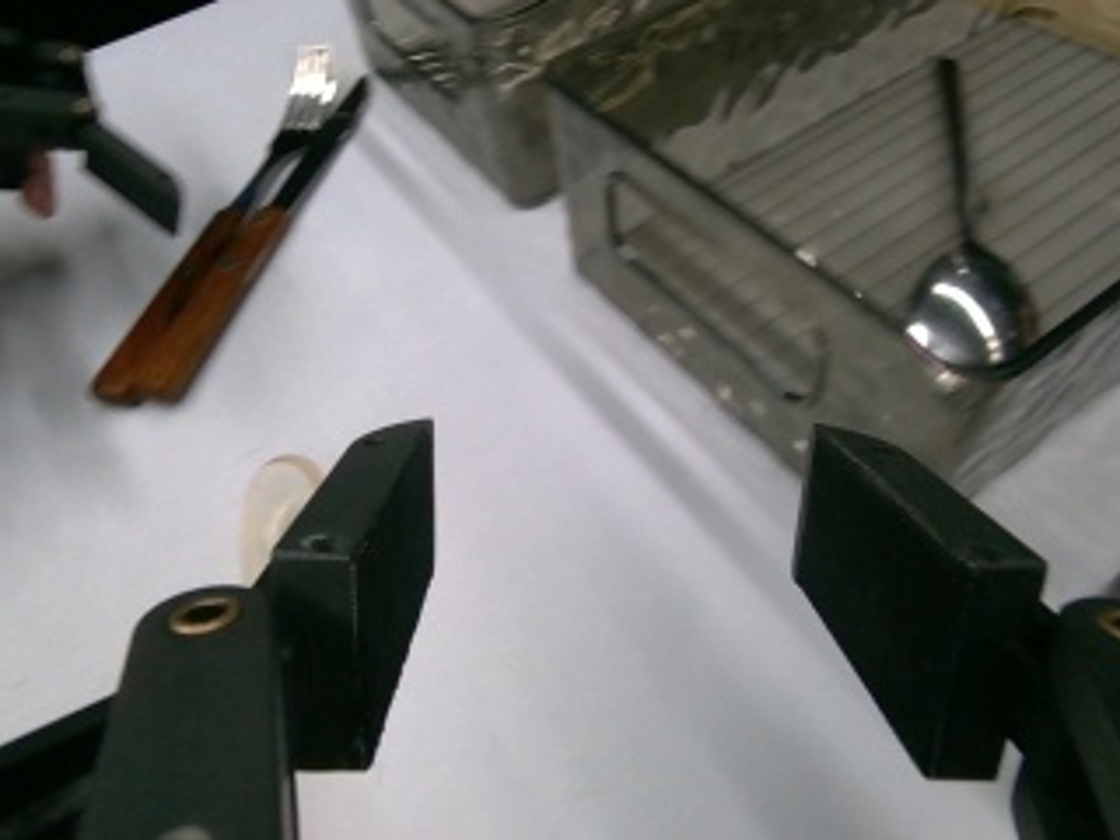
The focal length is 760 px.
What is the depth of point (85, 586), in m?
0.23
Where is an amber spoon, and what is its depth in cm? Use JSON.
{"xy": [274, 502], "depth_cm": 23.6}
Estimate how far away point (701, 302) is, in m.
0.21
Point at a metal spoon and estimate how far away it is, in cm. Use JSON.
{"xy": [964, 299], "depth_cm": 23.5}
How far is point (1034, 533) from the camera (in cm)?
19.9
